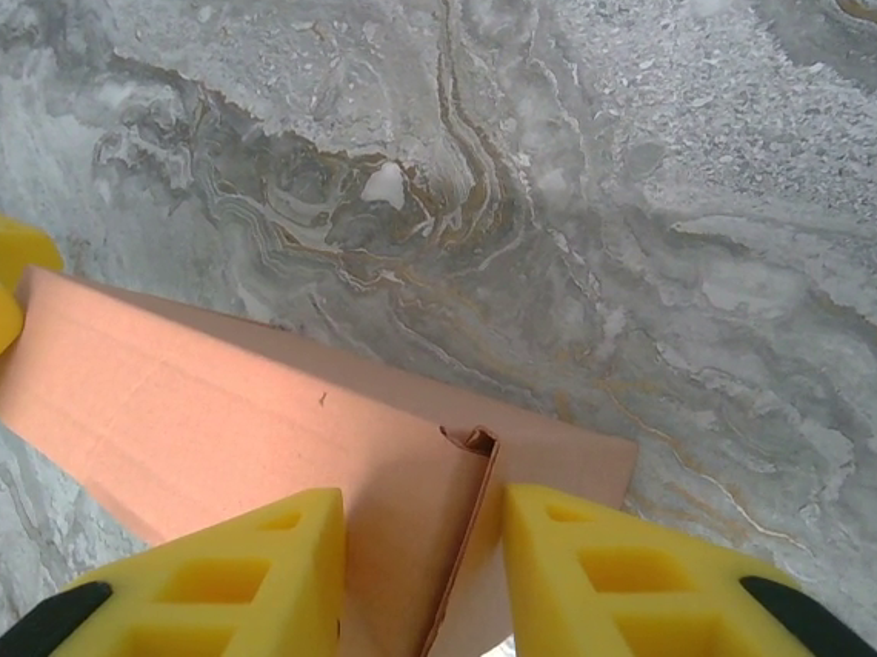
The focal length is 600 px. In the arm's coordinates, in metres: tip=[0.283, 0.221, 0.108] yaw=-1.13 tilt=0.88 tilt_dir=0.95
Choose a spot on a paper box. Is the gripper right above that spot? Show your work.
Paper box: pixel (193, 417)
Spot straight below the gripper: (425, 515)
Offset right in the picture ≈ -0.047 m
Offset up in the picture ≈ 0.018 m
Picture right, in the arm's axes = (cos(yaw), sin(yaw)) = (cos(-1.13), sin(-1.13)) = (0.427, -0.904)
Picture up, in the arm's axes = (-sin(yaw), cos(yaw)) = (0.904, 0.427)
Move = offset right × picture right + offset up × picture up = -0.047 × (0.427, -0.904) + 0.018 × (0.904, 0.427) = (-0.004, 0.050) m
New position = tip + move = (0.283, 0.221) + (-0.004, 0.050) = (0.279, 0.271) m
Length of the move = √((-0.004)² + 0.050²) = 0.050 m
Lined up (within 0.02 m)? 0.050 ≥ 0.02, so no
